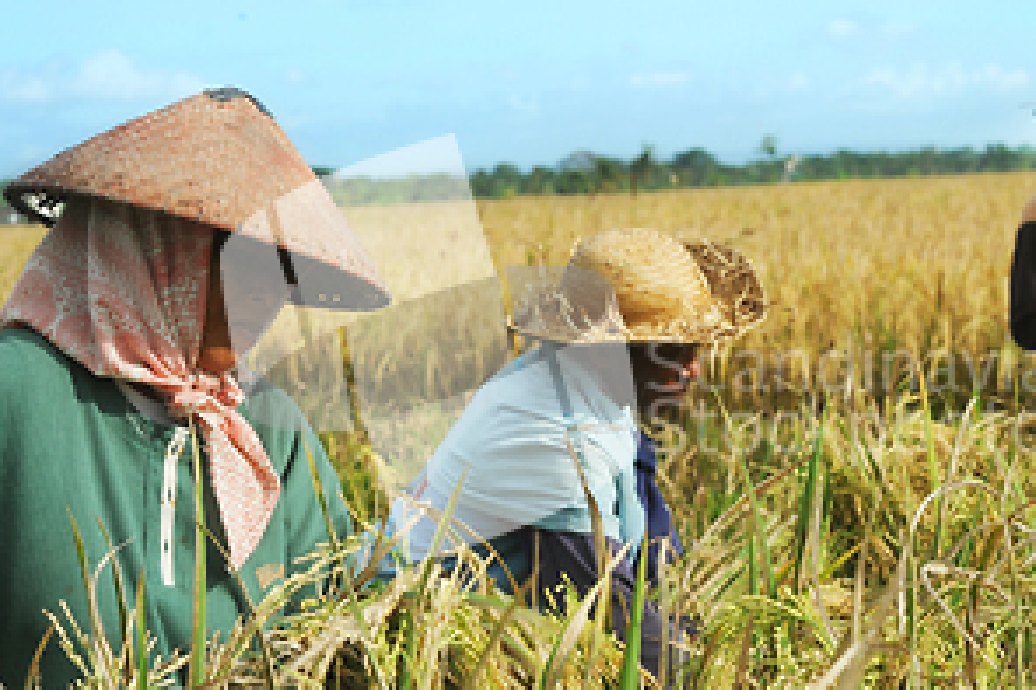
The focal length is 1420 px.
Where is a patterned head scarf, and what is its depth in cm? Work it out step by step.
Location: (148, 337)
Opposite edges: (64, 211), (267, 520)
Size in the image = sqrt((267 - 64)^2 + (520 - 211)^2) = 370 px
Physical size ≈ 45.7 cm
Depth = focal length * physical size / size in the image = 1420 * 45.7 / 370 = 175.4 cm
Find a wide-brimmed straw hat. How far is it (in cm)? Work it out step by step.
Location: (218, 190)
Opposite edges: (68, 148), (379, 271)
Size in the image = sqrt((379 - 68)^2 + (271 - 148)^2) = 334 px
Physical size ≈ 42.1 cm
Depth = focal length * physical size / size in the image = 1420 * 42.1 / 334 = 179.0 cm
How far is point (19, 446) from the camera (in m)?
1.664
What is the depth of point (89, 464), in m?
1.712
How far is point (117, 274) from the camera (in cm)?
174.6
